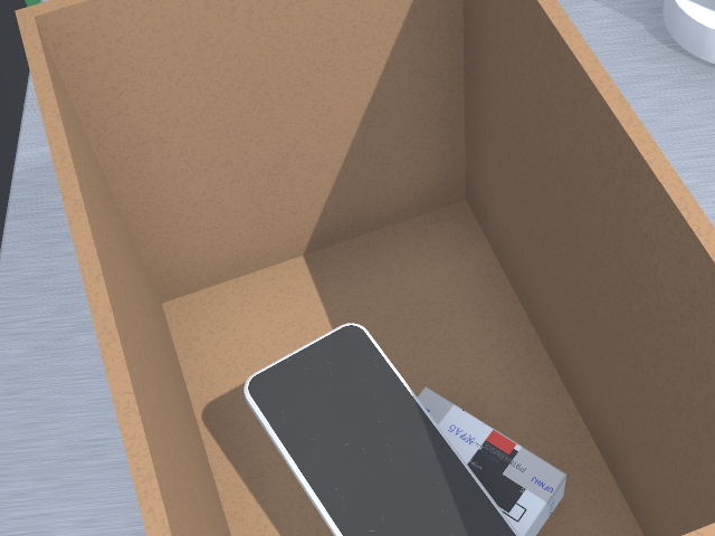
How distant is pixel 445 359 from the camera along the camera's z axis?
58.5 centimetres

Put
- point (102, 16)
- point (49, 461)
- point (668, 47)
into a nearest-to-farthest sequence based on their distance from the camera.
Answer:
point (102, 16)
point (49, 461)
point (668, 47)

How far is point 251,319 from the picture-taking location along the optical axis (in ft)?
2.001

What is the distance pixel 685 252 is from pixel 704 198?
282mm

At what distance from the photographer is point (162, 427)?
0.391 meters

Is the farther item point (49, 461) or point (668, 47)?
point (668, 47)

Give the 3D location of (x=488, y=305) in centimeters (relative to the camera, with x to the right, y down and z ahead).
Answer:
(7.2, 2.1, 60.1)

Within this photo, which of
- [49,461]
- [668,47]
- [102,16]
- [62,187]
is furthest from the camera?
[668,47]

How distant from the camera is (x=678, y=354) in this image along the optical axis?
0.403 metres

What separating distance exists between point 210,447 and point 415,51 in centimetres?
22.7

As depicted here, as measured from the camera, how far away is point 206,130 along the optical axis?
0.526 metres

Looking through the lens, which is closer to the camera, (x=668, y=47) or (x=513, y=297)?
(x=513, y=297)

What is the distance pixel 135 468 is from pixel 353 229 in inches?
12.59

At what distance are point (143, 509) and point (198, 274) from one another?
302 mm

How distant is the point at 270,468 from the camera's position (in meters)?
0.558

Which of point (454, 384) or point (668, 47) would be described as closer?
point (454, 384)

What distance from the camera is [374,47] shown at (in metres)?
0.521

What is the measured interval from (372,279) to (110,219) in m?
0.189

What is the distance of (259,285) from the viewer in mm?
622

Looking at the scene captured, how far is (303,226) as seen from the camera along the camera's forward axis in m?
0.610

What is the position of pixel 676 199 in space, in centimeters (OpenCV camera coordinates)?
(10.6, -2.3, 36.3)

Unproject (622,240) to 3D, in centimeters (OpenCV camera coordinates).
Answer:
(10.2, -1.1, 41.9)

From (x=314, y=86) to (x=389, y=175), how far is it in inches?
3.57
